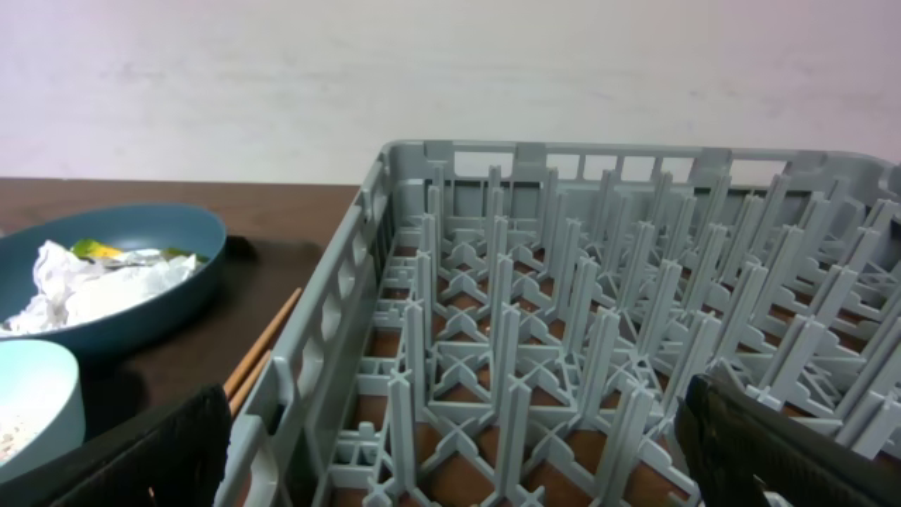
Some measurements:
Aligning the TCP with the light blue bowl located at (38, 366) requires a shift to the left.
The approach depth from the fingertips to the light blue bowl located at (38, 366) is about 150 millimetres.
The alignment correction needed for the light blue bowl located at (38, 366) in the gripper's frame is 251 millimetres to the left and 109 millimetres down.
